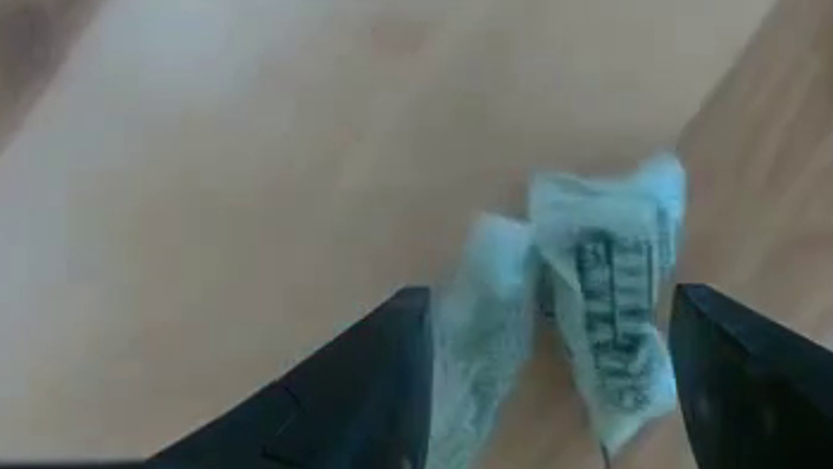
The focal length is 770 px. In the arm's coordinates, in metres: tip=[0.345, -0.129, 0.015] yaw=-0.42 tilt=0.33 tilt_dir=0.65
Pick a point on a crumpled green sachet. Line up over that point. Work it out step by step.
Crumpled green sachet: pixel (598, 298)
Going straight down, the gripper lands at: (541, 303)
Gap right in the picture ≈ 0.009 m
Gap up in the picture ≈ 0.001 m
Picture right, in the arm's axes = (cos(yaw), sin(yaw)) = (cos(-0.42), sin(-0.42)) = (0.913, -0.408)
Picture up, in the arm's axes = (-sin(yaw), cos(yaw)) = (0.408, 0.913)
Move = gap right · picture right + gap up · picture up = 0.009 · (0.913, -0.408) + 0.001 · (0.408, 0.913) = (0.009, -0.003) m
Goal = tip + move = (0.345, -0.129) + (0.009, -0.003) = (0.354, -0.132) m
Length of the move = √(0.009² + (-0.003)²) = 0.009 m
Lined up before the move (within 0.02 m)? 0.009 < 0.02, so yes
